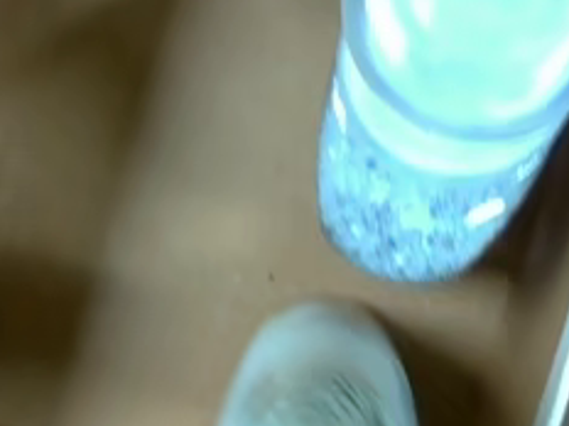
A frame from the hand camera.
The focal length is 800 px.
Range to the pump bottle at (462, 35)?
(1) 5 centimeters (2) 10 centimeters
2
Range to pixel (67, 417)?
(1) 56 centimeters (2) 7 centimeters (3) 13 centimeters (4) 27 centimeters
4
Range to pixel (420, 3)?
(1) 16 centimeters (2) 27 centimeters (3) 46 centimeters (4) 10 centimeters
4
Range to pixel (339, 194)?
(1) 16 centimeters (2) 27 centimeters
1
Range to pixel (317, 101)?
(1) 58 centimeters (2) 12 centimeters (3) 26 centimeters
3
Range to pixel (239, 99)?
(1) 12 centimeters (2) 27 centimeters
2
